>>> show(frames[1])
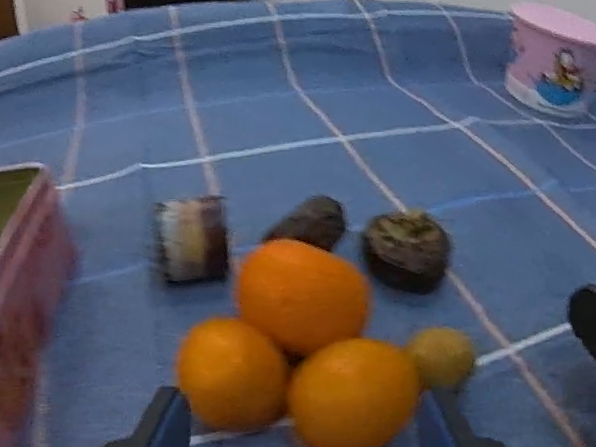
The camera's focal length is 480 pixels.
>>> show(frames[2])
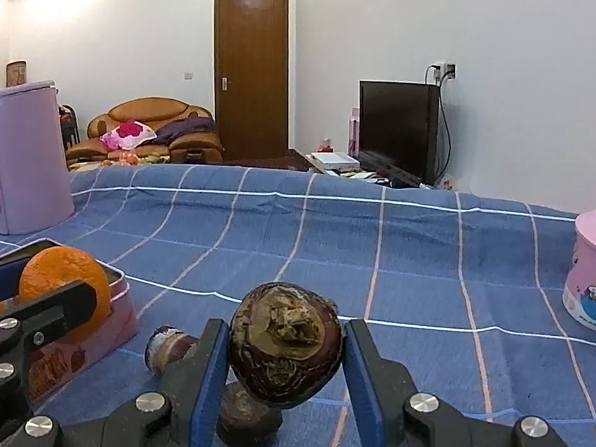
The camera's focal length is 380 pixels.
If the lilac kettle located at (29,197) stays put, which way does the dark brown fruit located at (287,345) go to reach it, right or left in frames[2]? left
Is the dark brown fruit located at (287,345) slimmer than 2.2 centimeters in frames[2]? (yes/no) no
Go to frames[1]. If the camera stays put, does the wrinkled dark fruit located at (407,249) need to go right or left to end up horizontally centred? left
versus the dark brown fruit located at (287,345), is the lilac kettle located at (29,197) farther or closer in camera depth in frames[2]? farther
